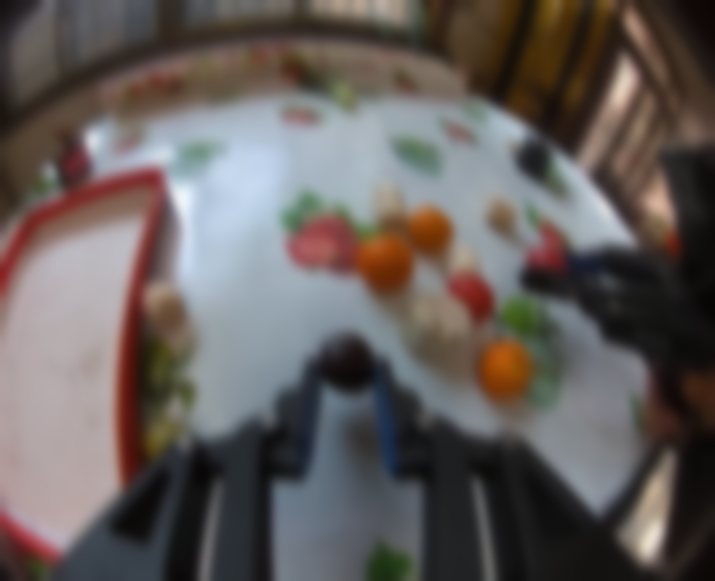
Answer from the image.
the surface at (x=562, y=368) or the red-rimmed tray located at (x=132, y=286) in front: the red-rimmed tray located at (x=132, y=286)
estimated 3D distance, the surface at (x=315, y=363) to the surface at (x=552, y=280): 14 centimetres
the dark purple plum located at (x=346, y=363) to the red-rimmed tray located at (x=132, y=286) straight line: 12 centimetres
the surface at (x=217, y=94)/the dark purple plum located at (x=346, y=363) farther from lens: the surface at (x=217, y=94)
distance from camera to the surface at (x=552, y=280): 14 centimetres
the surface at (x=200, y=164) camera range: 24 centimetres
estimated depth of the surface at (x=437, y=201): 25 centimetres
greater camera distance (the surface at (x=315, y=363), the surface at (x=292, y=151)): the surface at (x=292, y=151)
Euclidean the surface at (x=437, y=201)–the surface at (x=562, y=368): 19 centimetres
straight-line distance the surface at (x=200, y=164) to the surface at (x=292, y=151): 10 centimetres
